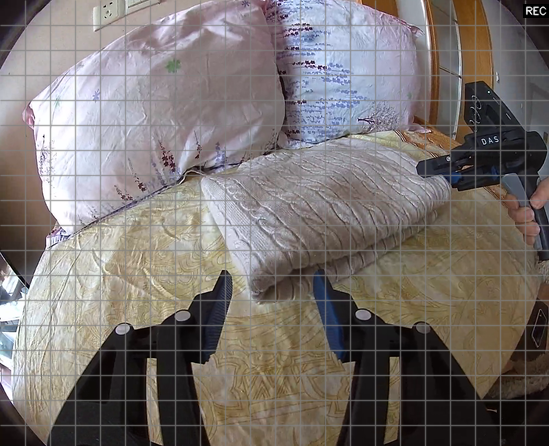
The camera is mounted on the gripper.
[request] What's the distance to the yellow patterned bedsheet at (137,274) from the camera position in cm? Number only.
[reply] 20.0
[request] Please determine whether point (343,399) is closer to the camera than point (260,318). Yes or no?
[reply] yes
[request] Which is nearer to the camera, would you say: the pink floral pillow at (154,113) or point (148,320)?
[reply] point (148,320)
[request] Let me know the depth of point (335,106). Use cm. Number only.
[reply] 37.6
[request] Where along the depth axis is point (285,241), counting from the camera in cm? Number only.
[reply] 14.3
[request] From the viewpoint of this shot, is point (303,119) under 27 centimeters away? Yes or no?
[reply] no
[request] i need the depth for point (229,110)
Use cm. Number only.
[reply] 30.4
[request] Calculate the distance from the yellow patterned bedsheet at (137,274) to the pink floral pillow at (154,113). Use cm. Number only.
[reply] 22.5
